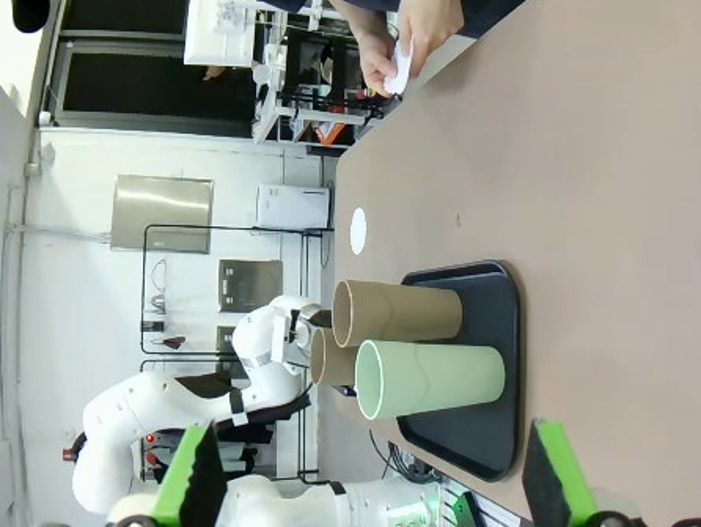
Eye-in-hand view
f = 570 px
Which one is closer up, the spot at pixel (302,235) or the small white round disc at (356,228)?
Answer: The small white round disc at (356,228).
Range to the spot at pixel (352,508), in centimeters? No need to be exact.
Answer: That's 106 centimeters.
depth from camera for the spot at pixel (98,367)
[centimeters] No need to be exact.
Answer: It's roughly 417 centimeters from the lens.
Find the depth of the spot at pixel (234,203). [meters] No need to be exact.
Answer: Approximately 4.59 meters.
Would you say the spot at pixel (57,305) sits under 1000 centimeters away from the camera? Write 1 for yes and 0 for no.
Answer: 1
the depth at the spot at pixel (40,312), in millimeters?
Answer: Maybe 4094 millimeters.
